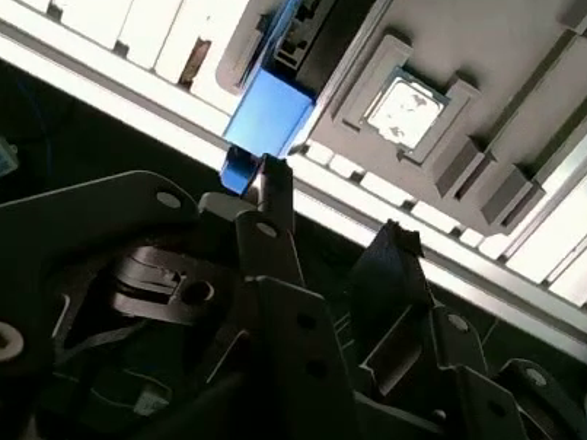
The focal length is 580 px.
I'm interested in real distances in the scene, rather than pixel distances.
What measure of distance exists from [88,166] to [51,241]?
126.8cm

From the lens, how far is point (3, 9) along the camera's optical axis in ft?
1.086

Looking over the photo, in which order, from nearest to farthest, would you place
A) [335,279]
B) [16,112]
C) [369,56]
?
[369,56]
[16,112]
[335,279]

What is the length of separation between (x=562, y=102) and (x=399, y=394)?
282mm

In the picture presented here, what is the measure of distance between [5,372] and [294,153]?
310 mm

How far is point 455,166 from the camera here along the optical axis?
0.346 m

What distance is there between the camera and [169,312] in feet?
0.343

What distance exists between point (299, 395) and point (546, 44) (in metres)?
0.310

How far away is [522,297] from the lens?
1.355 feet

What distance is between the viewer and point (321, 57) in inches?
7.26

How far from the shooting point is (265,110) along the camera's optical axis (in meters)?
0.189

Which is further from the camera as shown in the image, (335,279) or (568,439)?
(335,279)

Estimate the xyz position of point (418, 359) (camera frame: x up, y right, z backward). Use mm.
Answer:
(-28, 25, -113)

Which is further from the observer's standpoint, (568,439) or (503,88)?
(503,88)

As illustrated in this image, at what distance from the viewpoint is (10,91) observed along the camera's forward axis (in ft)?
3.964

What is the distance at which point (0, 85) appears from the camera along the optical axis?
1.202 metres

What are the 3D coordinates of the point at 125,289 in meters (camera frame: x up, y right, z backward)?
(-0.012, -0.030, -0.102)

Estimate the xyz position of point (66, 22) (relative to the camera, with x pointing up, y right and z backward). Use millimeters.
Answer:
(111, -129, -334)

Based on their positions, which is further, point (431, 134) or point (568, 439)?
point (431, 134)

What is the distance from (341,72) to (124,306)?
0.120m

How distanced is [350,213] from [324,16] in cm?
21.7

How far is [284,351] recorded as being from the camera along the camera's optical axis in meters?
0.081

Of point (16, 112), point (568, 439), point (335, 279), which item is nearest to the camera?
point (568, 439)
